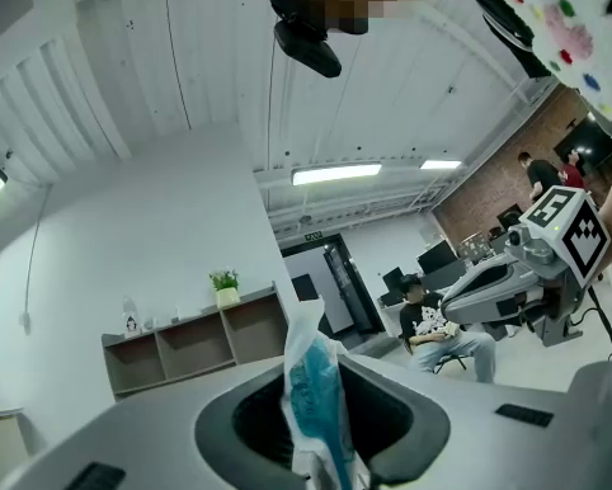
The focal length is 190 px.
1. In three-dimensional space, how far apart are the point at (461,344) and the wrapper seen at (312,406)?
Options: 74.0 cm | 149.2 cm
149.2 cm
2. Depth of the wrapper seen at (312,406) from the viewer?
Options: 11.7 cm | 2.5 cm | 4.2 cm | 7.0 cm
7.0 cm
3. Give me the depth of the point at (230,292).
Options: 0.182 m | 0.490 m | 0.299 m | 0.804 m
0.804 m
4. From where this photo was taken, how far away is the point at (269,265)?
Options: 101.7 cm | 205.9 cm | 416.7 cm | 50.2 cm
101.7 cm
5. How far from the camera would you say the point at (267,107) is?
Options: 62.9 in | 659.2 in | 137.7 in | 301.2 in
62.9 in
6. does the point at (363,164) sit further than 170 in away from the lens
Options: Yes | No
No
